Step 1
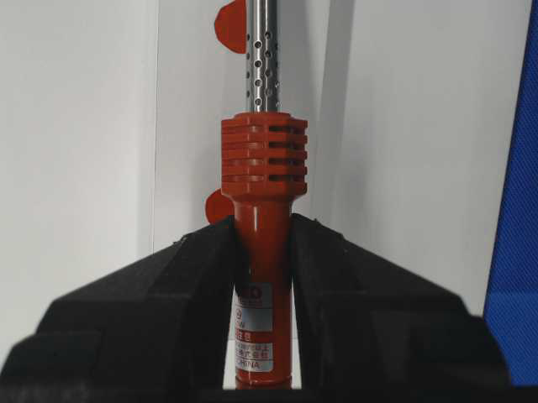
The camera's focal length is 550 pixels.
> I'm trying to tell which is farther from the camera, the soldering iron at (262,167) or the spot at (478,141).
the spot at (478,141)
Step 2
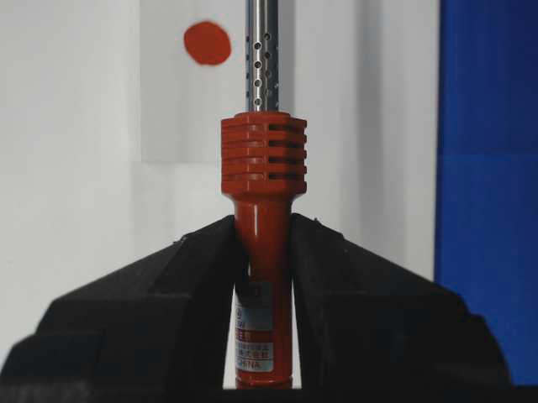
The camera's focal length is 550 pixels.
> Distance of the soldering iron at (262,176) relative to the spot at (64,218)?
12.3 cm
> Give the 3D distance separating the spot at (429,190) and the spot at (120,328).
21.4 cm
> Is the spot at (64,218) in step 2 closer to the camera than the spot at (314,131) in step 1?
no
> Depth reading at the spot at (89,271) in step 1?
20.0 cm
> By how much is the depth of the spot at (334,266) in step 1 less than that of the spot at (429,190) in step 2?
15.9 cm
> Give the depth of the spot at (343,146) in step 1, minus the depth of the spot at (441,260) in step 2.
-7.2 cm
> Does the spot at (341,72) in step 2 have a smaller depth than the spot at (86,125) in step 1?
no
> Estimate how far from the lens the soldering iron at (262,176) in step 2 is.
14.7 cm
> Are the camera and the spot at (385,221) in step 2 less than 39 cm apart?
yes
